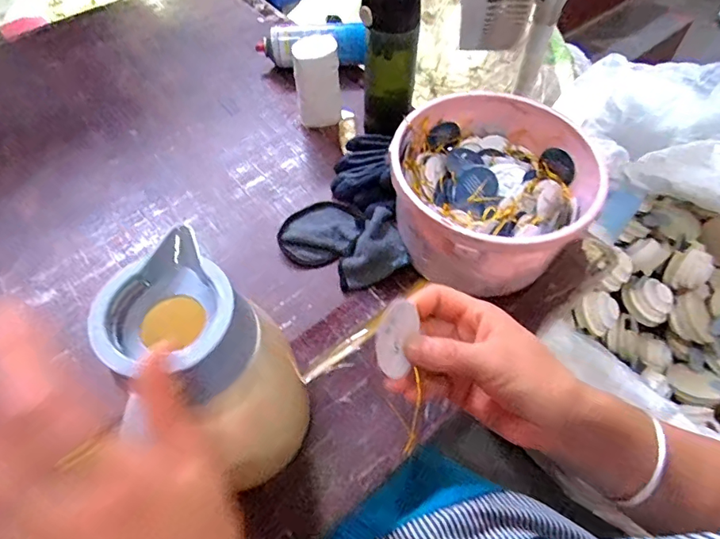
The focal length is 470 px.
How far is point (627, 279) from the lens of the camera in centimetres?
79.1

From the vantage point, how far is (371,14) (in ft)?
1.848

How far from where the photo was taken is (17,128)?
29.45 inches

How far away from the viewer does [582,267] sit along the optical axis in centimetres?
59.2

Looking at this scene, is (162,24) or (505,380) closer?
(505,380)

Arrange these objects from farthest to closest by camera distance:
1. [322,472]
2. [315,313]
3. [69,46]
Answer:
1. [69,46]
2. [315,313]
3. [322,472]

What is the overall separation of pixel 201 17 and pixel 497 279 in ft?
2.570

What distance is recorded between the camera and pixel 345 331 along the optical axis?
53.9 centimetres

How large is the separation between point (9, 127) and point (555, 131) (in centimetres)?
81.1

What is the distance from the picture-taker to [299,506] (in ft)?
1.458

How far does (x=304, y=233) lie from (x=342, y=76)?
375mm

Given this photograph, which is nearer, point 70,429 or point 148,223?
point 70,429

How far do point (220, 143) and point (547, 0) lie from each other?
578mm

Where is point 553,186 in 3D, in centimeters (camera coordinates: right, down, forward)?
(22.0, -9.4, 53.7)

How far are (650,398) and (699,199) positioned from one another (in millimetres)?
313

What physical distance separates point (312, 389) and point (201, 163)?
0.392 metres

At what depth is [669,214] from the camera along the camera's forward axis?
812 mm

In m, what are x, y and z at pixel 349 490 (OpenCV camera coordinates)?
(-0.010, 0.212, 0.453)

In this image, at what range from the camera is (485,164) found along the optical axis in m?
0.582

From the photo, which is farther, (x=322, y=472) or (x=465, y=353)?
(x=322, y=472)

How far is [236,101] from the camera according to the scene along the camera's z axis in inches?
30.63

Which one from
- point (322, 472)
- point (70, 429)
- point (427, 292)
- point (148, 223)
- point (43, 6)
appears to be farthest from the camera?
point (43, 6)

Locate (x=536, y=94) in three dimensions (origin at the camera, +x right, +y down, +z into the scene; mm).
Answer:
(550, -545, 1472)
